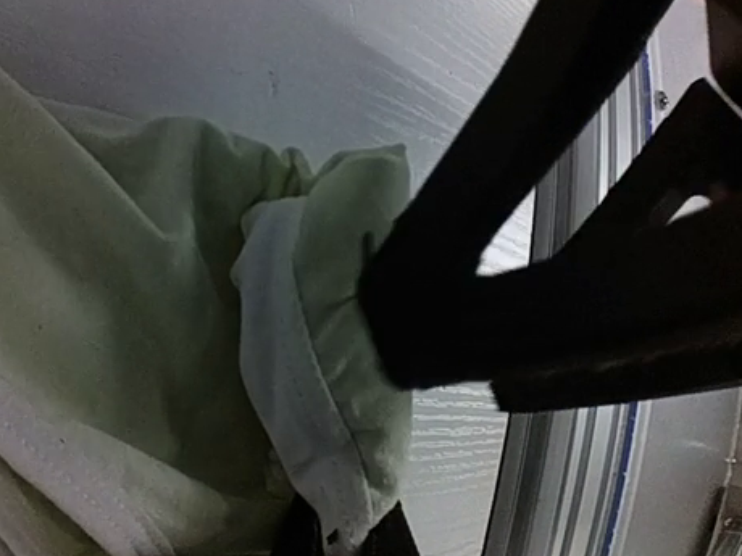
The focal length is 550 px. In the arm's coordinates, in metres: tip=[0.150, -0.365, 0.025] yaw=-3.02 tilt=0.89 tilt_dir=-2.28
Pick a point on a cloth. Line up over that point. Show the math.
Cloth: pixel (41, 253)
Spot straight below the gripper: (277, 483)
Error right in the image: about -0.050 m
Error up in the image: about 0.046 m
Image right, in the arm's axes = (cos(yaw), sin(yaw)) = (cos(-3.02), sin(-3.02)) = (-0.993, -0.121)
Image up, in the arm's axes = (-sin(yaw), cos(yaw)) = (0.121, -0.993)
Move = error right * image right + error up * image up = -0.050 * (-0.993, -0.121) + 0.046 * (0.121, -0.993) = (0.055, -0.040) m
Goal = tip + move = (0.150, -0.365) + (0.055, -0.040) = (0.205, -0.405) m
Distance to move = sqrt(0.055^2 + (-0.040)^2) = 0.068 m
Lined up to begin with (within 0.02 m)? 0.068 >= 0.02, so no
